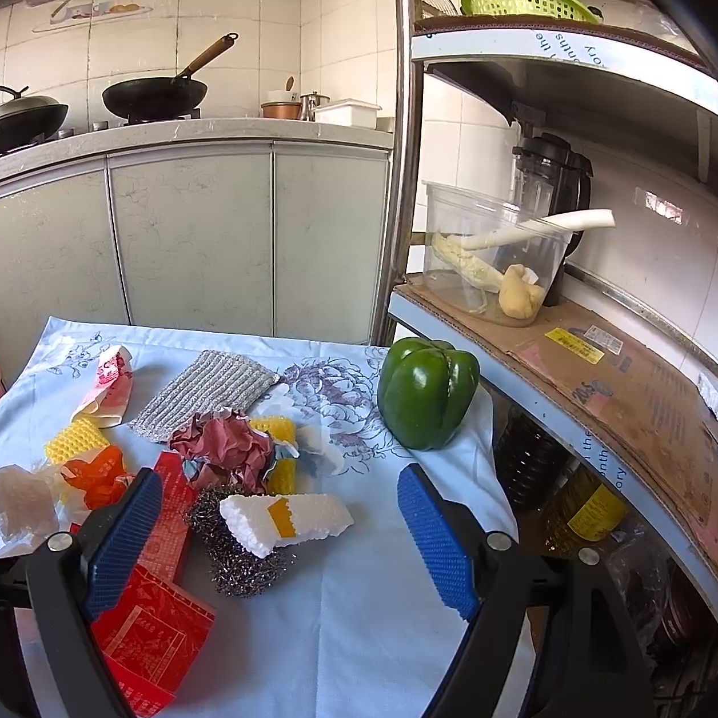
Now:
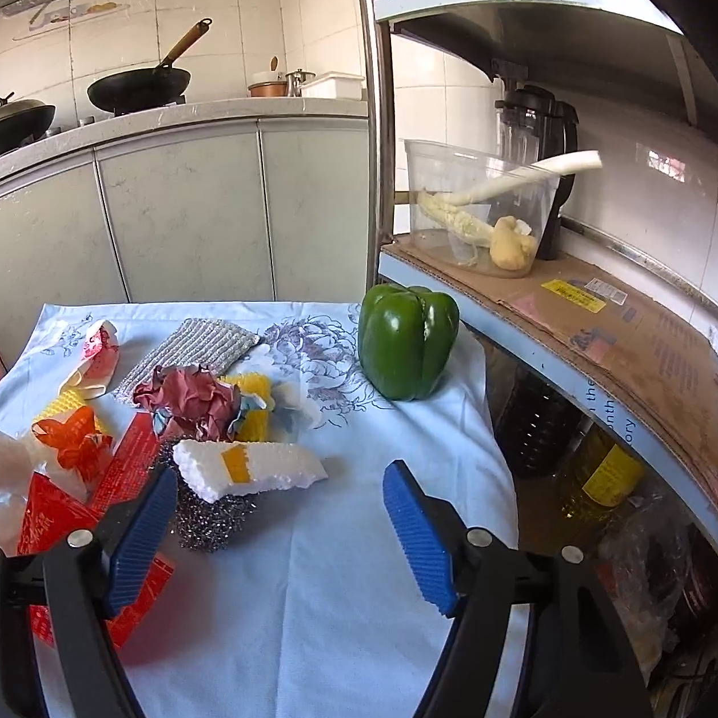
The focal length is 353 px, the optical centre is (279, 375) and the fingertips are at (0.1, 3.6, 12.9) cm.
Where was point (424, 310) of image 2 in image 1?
[450, 367]
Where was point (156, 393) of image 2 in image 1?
[195, 442]
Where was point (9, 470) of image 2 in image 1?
[31, 509]
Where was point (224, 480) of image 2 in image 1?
[273, 535]
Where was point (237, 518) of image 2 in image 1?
[279, 568]
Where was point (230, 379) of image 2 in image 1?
[255, 422]
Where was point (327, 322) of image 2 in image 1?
[346, 366]
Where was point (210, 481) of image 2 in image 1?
[261, 537]
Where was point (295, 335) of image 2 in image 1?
[314, 376]
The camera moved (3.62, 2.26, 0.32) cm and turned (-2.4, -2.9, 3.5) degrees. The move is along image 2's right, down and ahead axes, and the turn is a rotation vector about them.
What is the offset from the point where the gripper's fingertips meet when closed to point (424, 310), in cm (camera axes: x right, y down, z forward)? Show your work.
Match in image 1: (450, 367)
Lens distortion: too large to triangulate
Depth by eye: about 23.3 cm
Right of the camera: about 10.3 cm
Down from the camera: about -4.6 cm
From the fingertips = (right, down, depth) - fingertips = (10.3, -4.6, 23.3) - (0.1, 3.6, 12.9) = (10.2, -8.2, 10.4) cm
Between the fingers? no
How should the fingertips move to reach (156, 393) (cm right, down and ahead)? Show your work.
Match in image 1: (195, 442)
Lens distortion: small
With the camera's turn undone = (195, 442) rotated by (2.4, 2.9, -3.5) degrees = (218, 431)
Shift in x = 218 - 156 = 62 px
Pixels from centre = 218 - 279 = -61 px
Depth = (focal length * move right - pixels from centre * move ahead) / shift = (353 * 3.62 - (-61) * 0.32) / 62 = (1277.86 - (-19.52)) / 62 = 1297.38 / 62 = 20.9 cm
Right of the camera: about -7.7 cm
Down from the camera: about 1.1 cm
From the fingertips = (right, down, depth) - fingertips = (-7.7, 1.1, 20.9) - (0.1, 3.6, 12.9) = (-7.8, -2.5, 8.0) cm
Between the fingers? no
